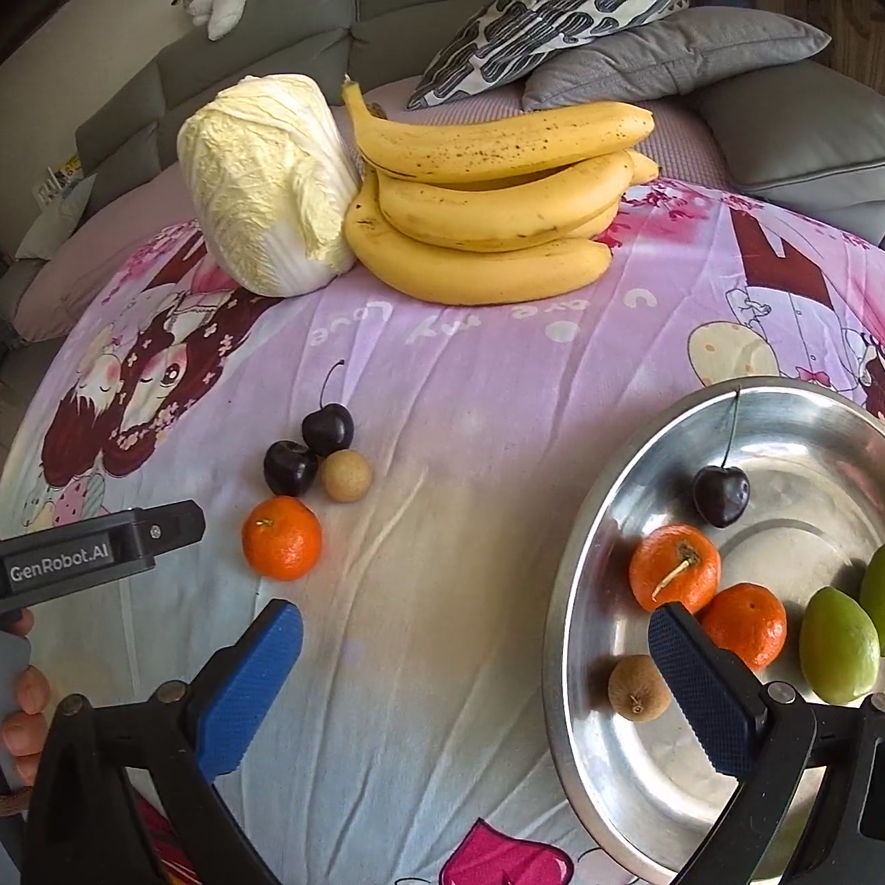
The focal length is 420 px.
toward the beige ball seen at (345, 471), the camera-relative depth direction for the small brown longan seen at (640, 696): farther
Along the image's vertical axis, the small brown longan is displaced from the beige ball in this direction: down.
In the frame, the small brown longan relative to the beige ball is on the right.
